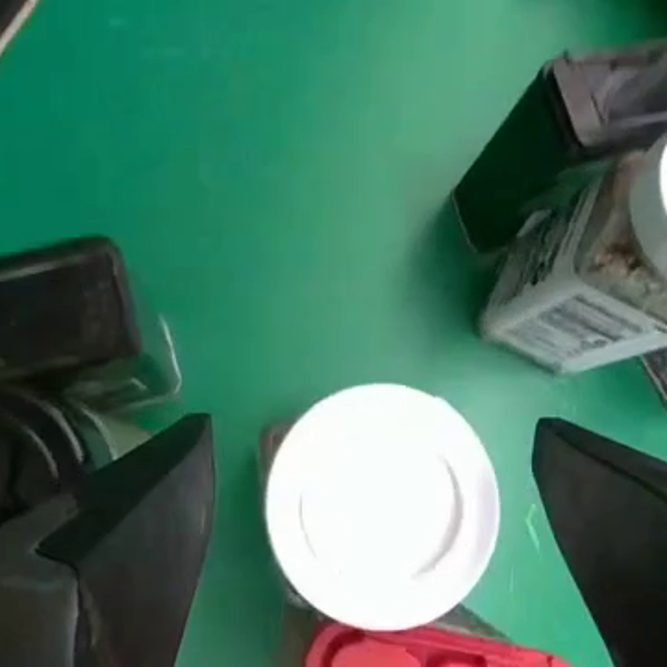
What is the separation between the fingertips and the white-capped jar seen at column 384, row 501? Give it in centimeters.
1.2 cm
